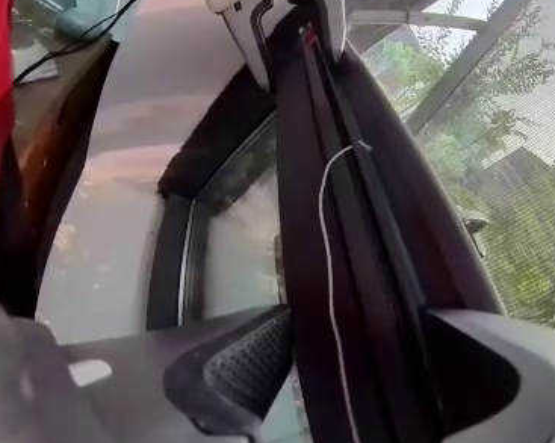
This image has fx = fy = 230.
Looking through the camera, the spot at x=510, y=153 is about 27.1 centimeters away.
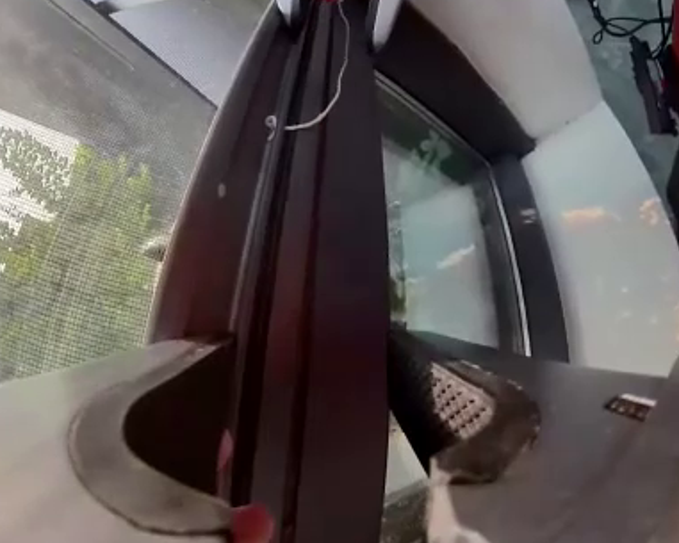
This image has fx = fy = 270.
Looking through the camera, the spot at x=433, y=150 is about 64.8 centimeters away.
